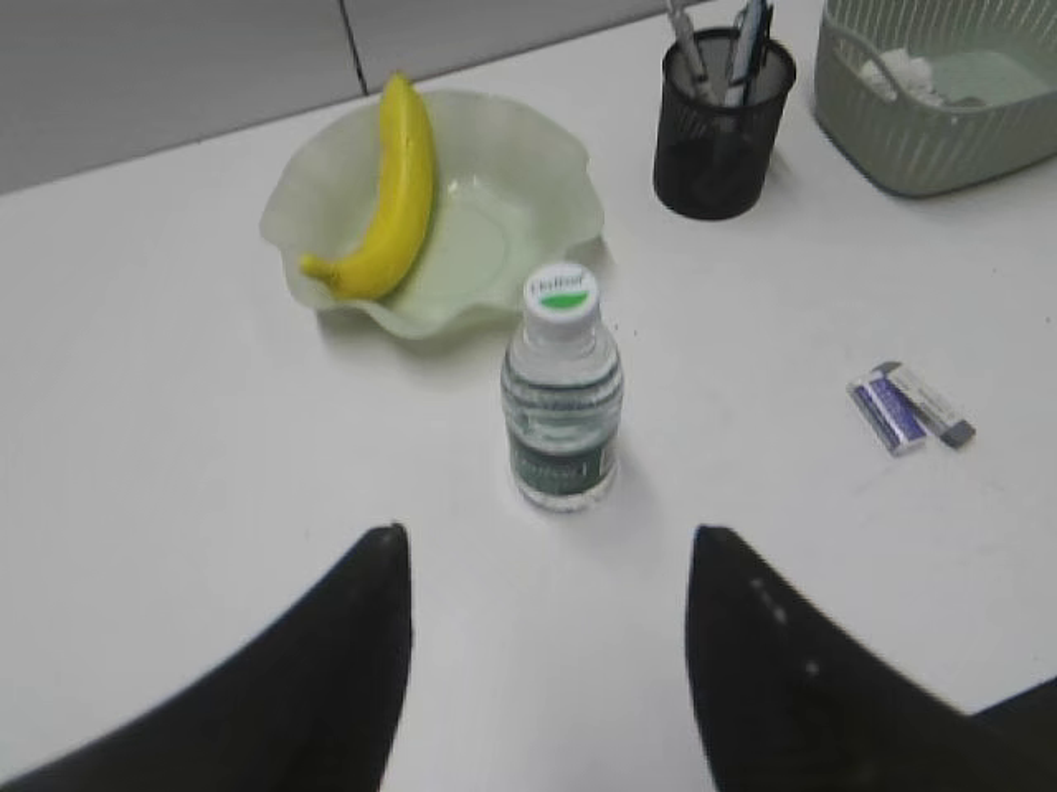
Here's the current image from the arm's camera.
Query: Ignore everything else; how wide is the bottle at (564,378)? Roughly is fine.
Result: 5 centimeters
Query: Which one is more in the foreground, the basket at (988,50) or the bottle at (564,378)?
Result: the bottle
